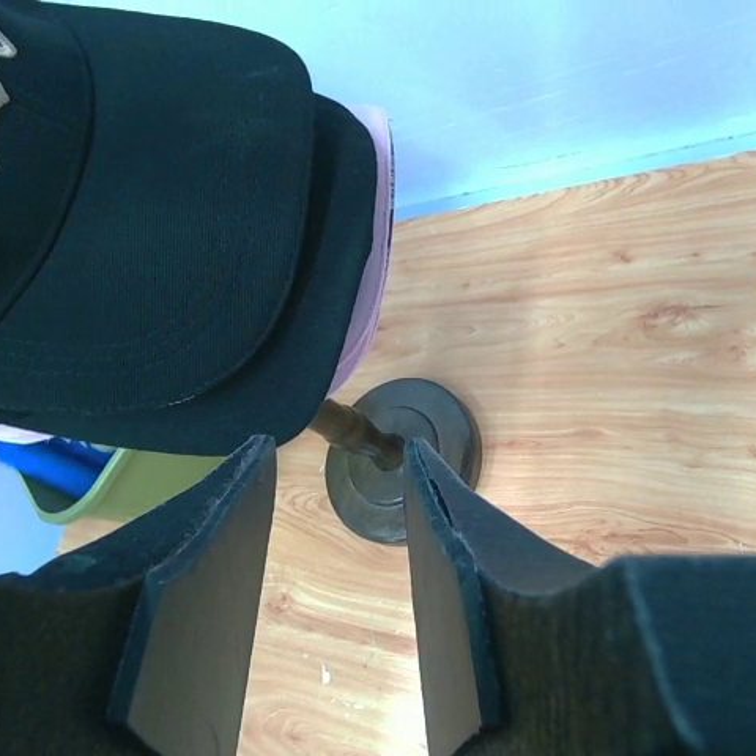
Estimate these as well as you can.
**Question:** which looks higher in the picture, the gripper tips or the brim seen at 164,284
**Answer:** the brim seen at 164,284

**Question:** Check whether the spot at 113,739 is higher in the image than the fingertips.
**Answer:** no

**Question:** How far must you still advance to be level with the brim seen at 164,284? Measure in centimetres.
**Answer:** 7 cm

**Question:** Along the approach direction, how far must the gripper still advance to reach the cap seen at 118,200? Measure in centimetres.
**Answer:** 9 cm

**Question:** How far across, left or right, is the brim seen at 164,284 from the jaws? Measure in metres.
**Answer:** left: 0.06 m

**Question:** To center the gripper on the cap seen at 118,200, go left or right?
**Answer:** left

